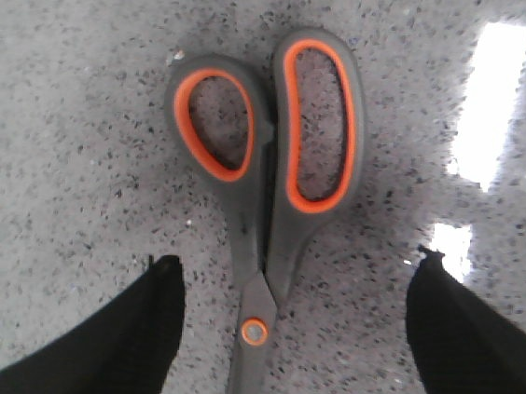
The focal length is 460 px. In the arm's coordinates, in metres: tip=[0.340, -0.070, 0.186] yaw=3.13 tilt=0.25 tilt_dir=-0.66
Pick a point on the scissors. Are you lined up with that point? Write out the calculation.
Scissors: at (272, 220)
Going straight down, the gripper lands at: (326, 214)
Offset right in the picture ≈ -0.021 m
Offset up in the picture ≈ -0.004 m
Picture right, in the arm's axes = (cos(yaw), sin(yaw)) = (cos(3.13), sin(3.13)) = (-1.000, 0.012)
Picture up, in the arm's axes = (-sin(yaw), cos(yaw)) = (-0.012, -1.000)
Move = offset right × picture right + offset up × picture up = -0.021 × (-1.000, 0.012) + (-0.004) × (-0.012, -1.000) = (0.021, 0.004) m
New position = tip + move = (0.340, -0.070) + (0.021, 0.004) = (0.361, -0.066) m
Distance to move = √(0.021² + 0.004²) = 0.021 m
Lined up (within 0.02 m)? 0.021 ≥ 0.02, so no
